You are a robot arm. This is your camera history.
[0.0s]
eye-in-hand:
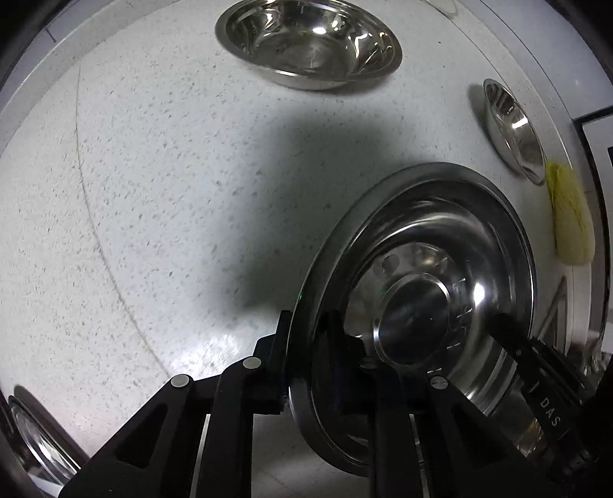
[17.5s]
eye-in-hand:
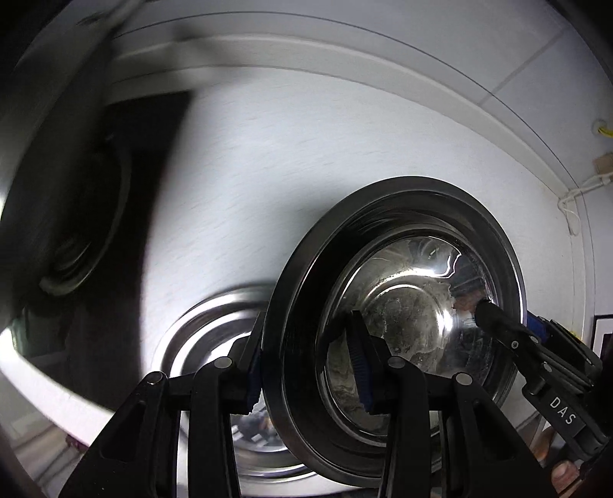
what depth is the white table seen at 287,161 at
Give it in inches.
7.8 inches.
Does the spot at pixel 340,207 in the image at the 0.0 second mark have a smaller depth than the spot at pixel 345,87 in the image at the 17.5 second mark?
Yes.
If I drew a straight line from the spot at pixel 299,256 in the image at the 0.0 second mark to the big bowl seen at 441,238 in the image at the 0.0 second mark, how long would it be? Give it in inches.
4.2 inches.
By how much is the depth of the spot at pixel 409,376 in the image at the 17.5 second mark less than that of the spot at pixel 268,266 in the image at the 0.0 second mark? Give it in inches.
3.5 inches.
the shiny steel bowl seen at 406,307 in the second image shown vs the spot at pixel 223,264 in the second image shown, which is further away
The spot at pixel 223,264 in the second image shown.
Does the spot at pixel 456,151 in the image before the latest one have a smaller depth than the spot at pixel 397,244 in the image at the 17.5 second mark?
No.
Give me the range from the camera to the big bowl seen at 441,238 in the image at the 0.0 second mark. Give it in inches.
6.2 inches.
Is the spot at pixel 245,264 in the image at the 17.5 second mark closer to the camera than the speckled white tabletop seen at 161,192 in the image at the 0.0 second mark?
No.
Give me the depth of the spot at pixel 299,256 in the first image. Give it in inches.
6.5 inches.
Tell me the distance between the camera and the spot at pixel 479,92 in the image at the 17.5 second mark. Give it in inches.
8.6 inches.
